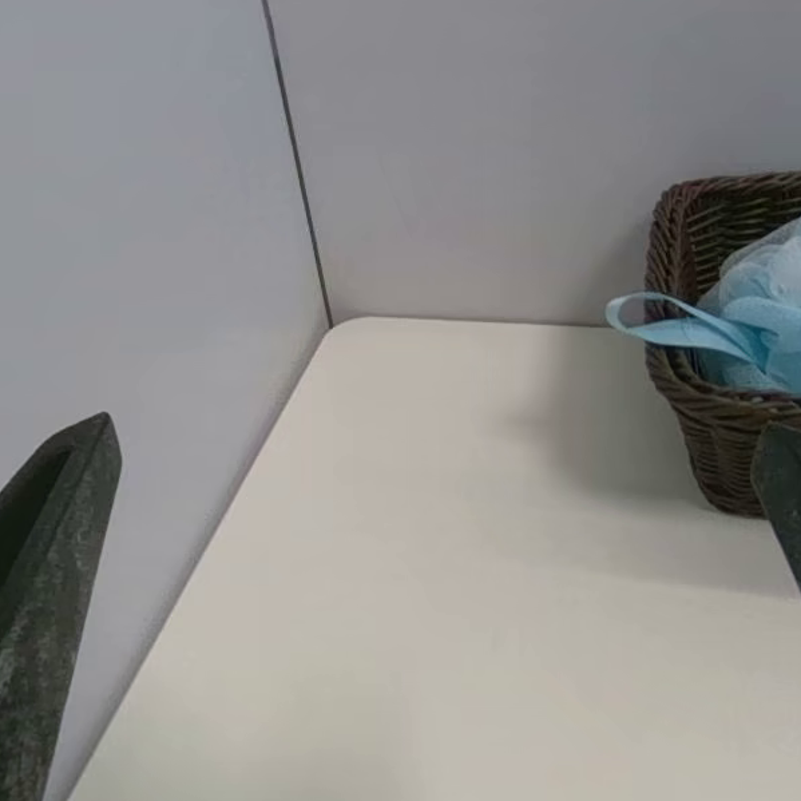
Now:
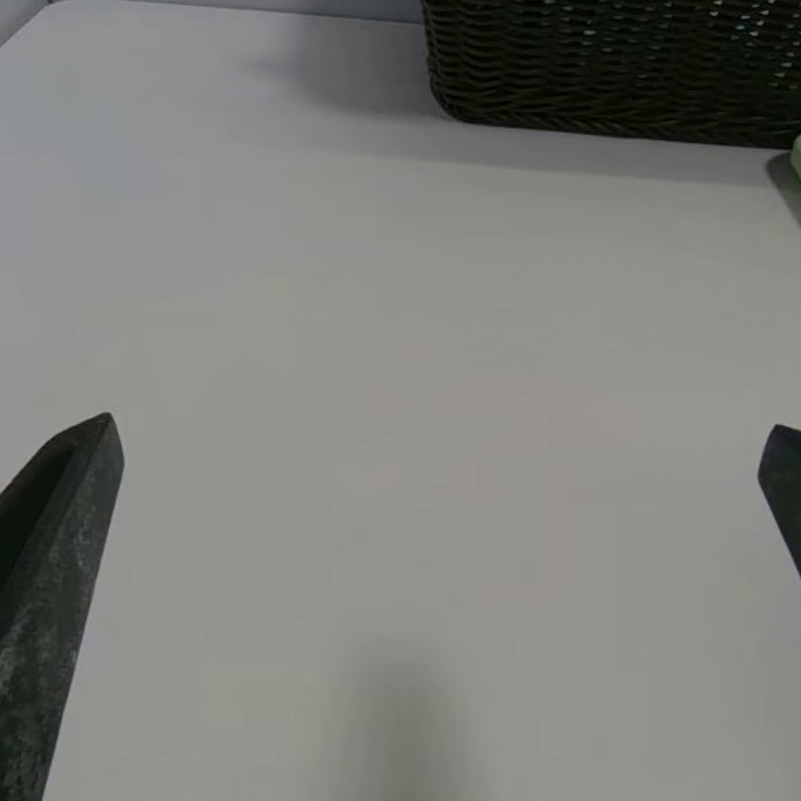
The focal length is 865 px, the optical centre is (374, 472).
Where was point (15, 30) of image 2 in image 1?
[300, 373]
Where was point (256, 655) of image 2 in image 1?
out of view
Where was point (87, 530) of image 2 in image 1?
on the gripper
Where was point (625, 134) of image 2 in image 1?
out of view
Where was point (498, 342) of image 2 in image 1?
out of view
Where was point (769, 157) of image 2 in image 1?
out of view
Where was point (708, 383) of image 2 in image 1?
out of view
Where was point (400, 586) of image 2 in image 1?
out of view
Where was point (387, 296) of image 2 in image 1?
out of view
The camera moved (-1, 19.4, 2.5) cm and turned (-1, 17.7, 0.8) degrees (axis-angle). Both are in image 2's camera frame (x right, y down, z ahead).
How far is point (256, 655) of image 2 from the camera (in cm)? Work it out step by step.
In image 1: out of view, so can't triangulate
Depth by eye ~ 20.7 cm
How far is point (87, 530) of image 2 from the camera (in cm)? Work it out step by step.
In image 1: it moves with the camera, so can't triangulate
Depth by eye ~ 10.6 cm
